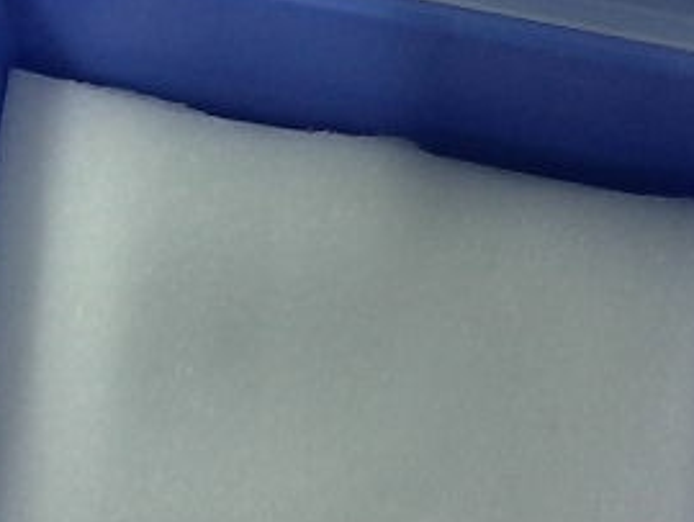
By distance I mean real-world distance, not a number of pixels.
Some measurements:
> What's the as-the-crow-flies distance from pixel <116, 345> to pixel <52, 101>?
5.3 cm.
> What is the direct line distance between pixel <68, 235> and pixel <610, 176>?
11.8 cm.
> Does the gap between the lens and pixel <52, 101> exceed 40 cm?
No.
